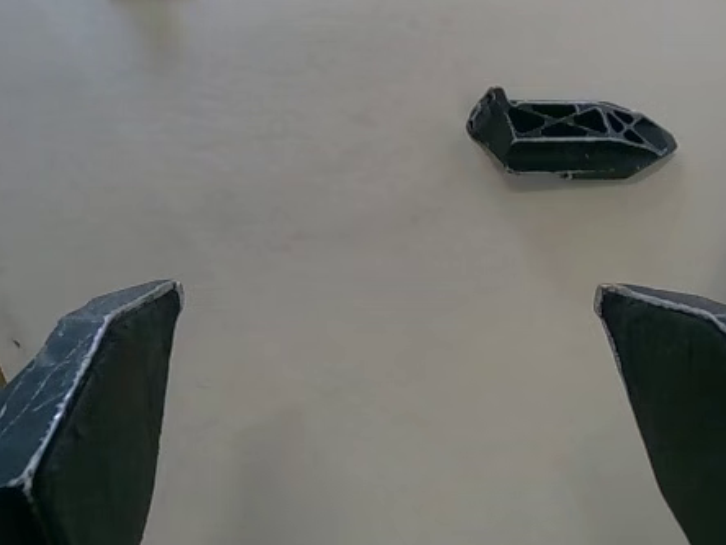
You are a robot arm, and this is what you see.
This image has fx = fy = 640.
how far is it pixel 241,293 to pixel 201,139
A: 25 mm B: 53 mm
B
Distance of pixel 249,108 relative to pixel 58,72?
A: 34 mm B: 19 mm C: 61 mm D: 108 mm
C
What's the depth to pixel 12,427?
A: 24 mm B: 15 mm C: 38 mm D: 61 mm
D
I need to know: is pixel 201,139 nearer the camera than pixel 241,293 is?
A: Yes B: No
B
